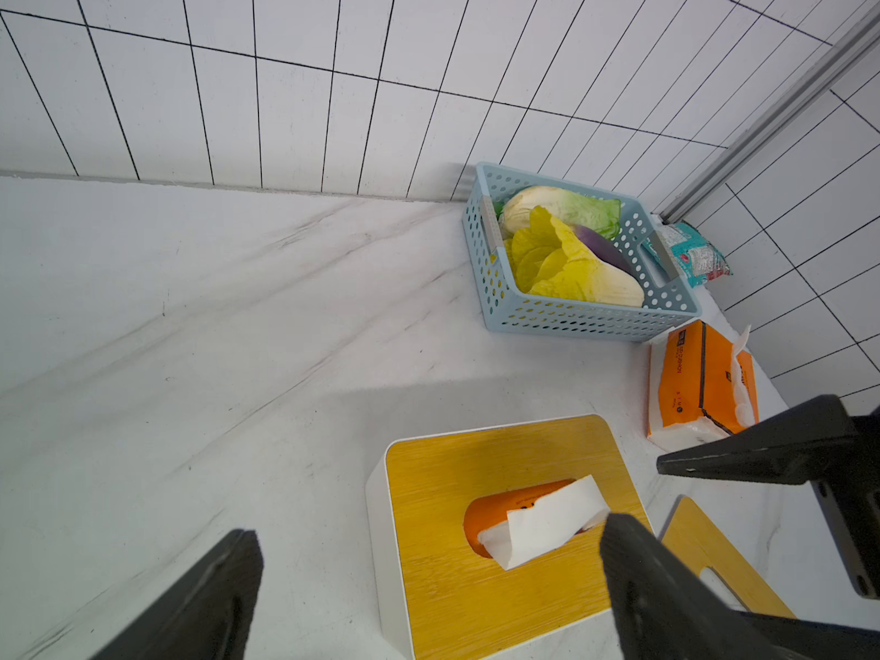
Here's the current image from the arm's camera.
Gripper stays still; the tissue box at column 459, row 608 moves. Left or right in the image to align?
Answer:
Left.
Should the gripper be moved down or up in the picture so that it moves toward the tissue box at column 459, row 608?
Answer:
Down.
